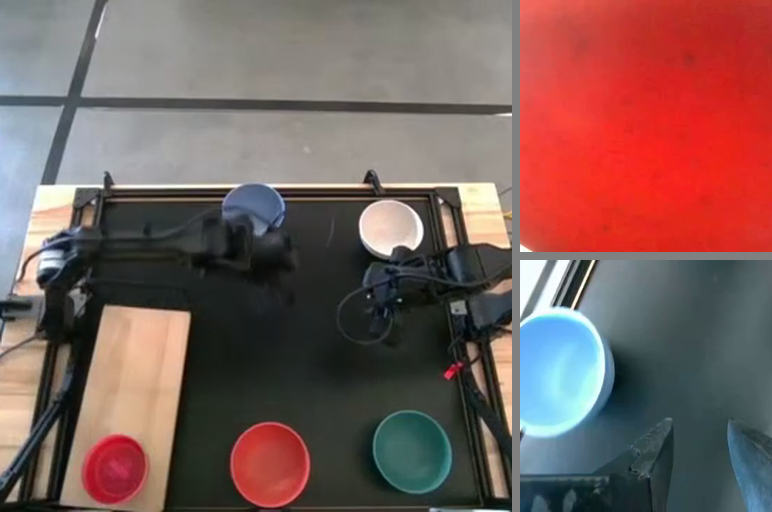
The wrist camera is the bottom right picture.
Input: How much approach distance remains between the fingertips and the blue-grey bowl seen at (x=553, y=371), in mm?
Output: 214
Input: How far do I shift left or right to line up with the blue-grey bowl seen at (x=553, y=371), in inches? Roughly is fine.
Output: left by 8
